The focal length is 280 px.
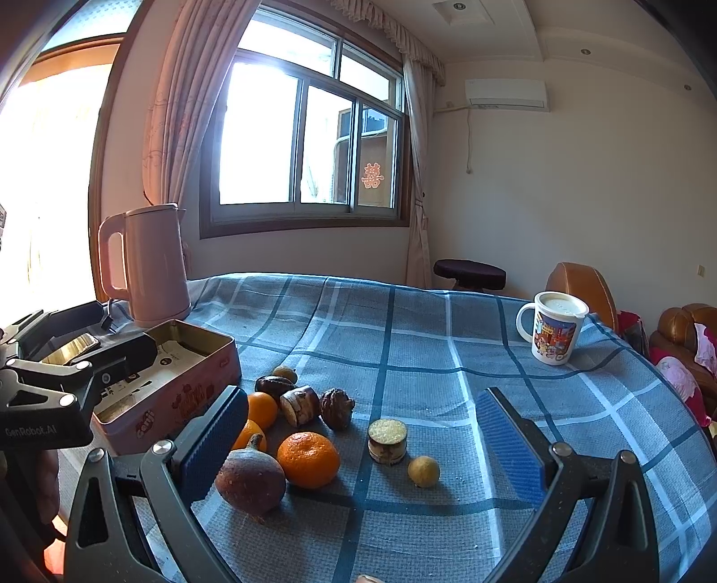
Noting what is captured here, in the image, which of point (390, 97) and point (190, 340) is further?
point (390, 97)

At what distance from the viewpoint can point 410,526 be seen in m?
0.15

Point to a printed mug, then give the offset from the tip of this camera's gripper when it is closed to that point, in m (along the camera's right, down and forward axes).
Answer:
(556,334), offset (0.293, 0.002, 0.210)

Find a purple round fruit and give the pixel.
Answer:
[251,480]

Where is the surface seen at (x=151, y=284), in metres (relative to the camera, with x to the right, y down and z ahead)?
(-0.394, -0.046, 0.404)

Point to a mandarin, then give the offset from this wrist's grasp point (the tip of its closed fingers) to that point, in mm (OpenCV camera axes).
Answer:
(308,458), offset (-39, 70, 44)

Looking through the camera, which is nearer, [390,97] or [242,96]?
[242,96]

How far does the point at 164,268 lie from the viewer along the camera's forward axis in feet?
1.37

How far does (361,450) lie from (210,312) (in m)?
0.40

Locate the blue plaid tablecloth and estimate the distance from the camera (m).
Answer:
(403, 323), 0.464 m

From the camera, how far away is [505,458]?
7.8 centimetres

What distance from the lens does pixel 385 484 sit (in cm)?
18.7

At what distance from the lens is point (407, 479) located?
19.1 cm

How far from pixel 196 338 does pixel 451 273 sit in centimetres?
194.0

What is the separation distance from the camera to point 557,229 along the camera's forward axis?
181.9 centimetres

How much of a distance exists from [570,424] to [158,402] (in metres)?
0.44

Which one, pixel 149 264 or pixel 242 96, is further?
pixel 242 96

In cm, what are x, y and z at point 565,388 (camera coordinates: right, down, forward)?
(28.4, 11.0, 29.4)

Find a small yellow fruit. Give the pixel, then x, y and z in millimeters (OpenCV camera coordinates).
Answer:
(424, 470), at (47, 122, 179)

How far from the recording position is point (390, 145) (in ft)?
6.95

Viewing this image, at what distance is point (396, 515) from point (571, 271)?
1.46m

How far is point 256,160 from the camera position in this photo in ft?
4.19
